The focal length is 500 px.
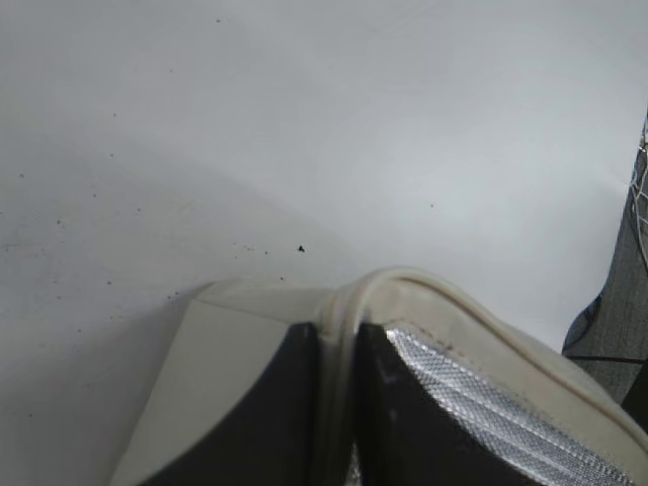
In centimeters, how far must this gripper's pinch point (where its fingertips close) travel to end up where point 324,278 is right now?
15.9

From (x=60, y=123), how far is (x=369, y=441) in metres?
0.212

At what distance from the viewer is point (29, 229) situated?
0.732ft

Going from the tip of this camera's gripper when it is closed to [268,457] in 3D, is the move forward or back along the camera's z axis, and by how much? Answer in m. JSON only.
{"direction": "back", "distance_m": 0.052}

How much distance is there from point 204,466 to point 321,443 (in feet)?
0.140

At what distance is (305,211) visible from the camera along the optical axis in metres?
0.279

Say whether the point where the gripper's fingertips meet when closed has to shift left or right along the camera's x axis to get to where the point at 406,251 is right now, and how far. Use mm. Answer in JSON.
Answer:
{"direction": "right", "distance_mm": 48}

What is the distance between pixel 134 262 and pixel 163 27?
0.396 feet

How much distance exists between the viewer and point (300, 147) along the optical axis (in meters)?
0.282

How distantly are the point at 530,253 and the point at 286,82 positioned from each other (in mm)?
201

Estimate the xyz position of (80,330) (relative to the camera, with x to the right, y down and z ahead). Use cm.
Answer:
(-11.0, 4.7, 22.7)

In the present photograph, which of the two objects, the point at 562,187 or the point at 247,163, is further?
the point at 562,187

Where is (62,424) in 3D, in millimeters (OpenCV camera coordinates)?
(-114, 87, 220)

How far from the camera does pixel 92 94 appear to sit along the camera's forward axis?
0.240m

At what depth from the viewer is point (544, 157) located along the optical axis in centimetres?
36.0

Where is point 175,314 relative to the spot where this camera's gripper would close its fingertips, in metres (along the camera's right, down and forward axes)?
(-0.075, 0.008, 0.124)

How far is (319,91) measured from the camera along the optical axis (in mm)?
291

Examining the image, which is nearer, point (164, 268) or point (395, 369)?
point (395, 369)

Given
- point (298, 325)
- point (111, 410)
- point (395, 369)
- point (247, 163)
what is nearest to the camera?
point (395, 369)

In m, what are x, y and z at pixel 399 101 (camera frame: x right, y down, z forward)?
(0.047, -0.078, 0.313)

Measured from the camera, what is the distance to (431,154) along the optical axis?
1.047 feet

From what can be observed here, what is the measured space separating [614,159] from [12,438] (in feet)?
1.398

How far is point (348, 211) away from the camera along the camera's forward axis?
0.951ft

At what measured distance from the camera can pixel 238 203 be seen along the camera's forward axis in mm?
264

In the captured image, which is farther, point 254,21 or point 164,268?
point 254,21

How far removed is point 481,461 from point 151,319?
0.202 metres

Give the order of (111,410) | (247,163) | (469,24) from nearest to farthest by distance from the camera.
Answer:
(111,410) → (247,163) → (469,24)
